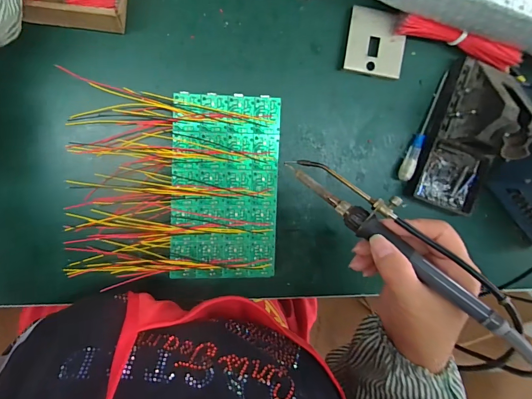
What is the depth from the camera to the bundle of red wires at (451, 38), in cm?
34.9
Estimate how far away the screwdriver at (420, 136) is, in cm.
36.7
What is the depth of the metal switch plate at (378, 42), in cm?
35.2
